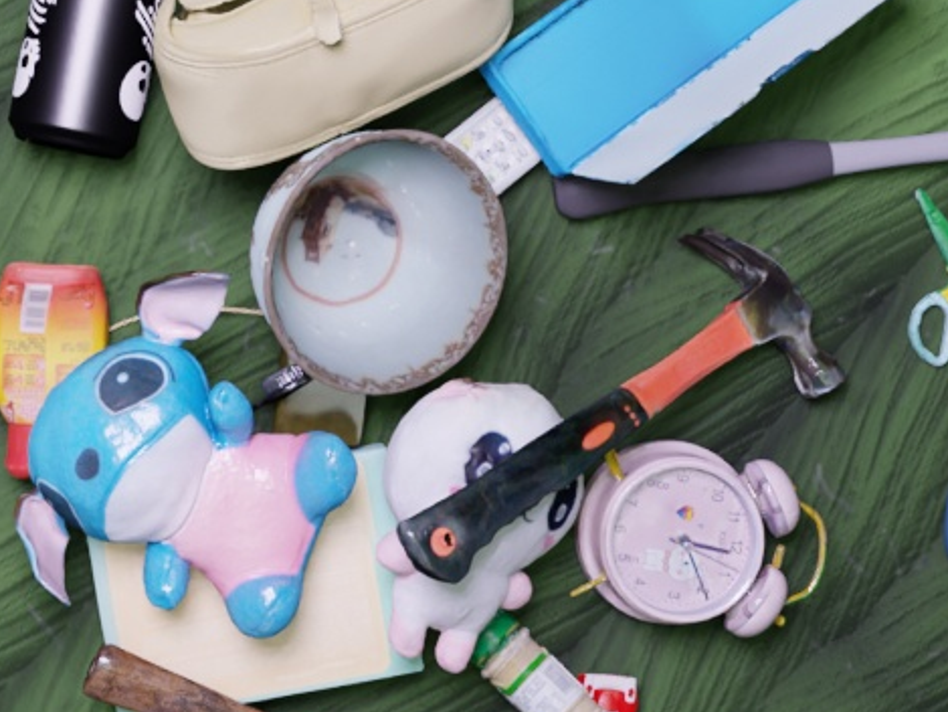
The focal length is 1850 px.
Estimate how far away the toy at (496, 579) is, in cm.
113.2
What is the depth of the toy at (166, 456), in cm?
109.7
